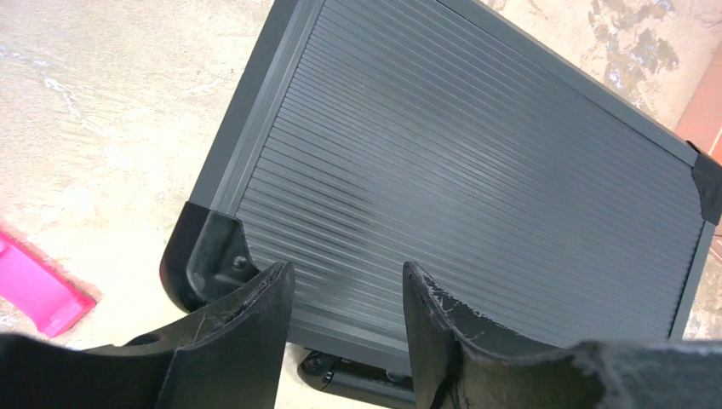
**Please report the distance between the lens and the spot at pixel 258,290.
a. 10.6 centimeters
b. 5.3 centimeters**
a

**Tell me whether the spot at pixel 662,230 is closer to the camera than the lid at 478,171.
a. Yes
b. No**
b

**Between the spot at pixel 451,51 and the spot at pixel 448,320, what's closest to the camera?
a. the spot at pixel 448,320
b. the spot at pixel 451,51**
a

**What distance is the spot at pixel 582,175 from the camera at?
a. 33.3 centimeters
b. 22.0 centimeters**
b

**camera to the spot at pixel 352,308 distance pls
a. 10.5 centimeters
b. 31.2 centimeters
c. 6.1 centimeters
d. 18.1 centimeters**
d

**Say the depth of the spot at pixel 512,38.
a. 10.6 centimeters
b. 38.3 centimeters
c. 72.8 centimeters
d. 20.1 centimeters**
d

